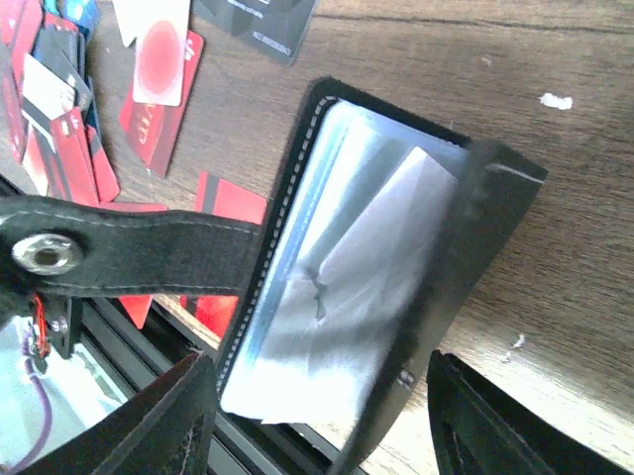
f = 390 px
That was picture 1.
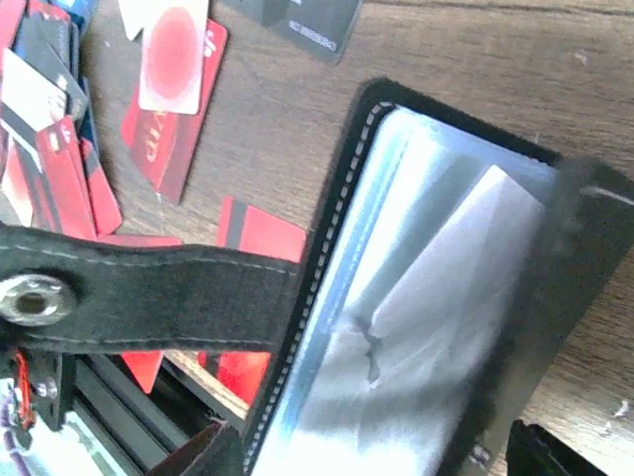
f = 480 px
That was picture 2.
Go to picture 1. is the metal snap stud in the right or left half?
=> left
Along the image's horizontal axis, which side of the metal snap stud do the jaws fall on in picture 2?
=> right
